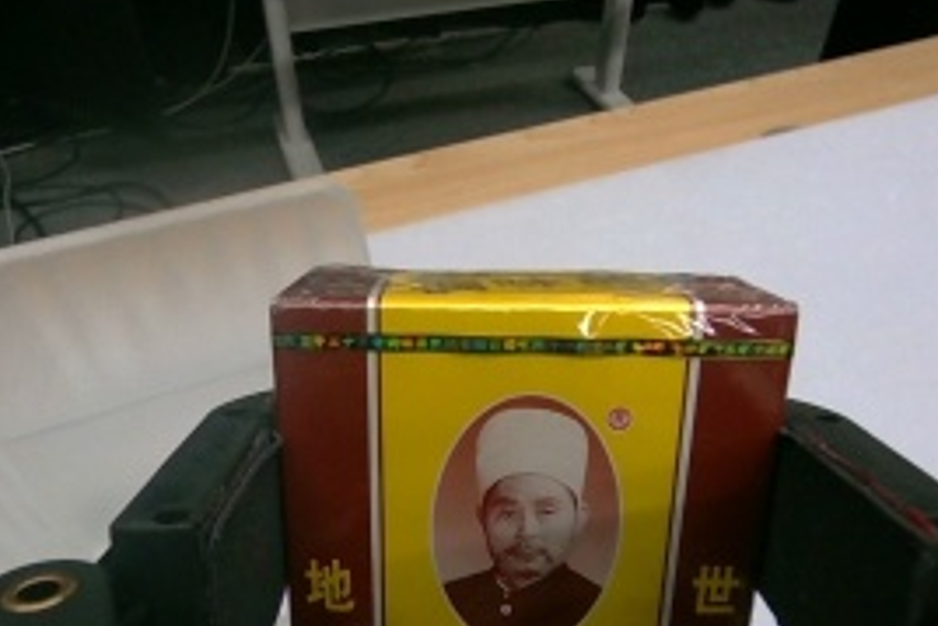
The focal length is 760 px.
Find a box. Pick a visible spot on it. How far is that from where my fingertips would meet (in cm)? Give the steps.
Where the fingertips would meet: pixel (509, 453), depth ≈ 11.4 cm
Box: pixel (530, 414), depth ≈ 8.6 cm
Ahead = object depth - fingertip depth = 8.6 - 11.4 = -2.8 cm
Right of the fingertips ≈ 0.0 cm
Down from the fingertips ≈ -0.6 cm
Total distance = √(ahead² + right² + down²) = √((-2.8)² + 0.0² + (-0.6)²) = 2.9 cm
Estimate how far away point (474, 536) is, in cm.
8.9
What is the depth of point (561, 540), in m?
0.09
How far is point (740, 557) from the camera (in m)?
0.09
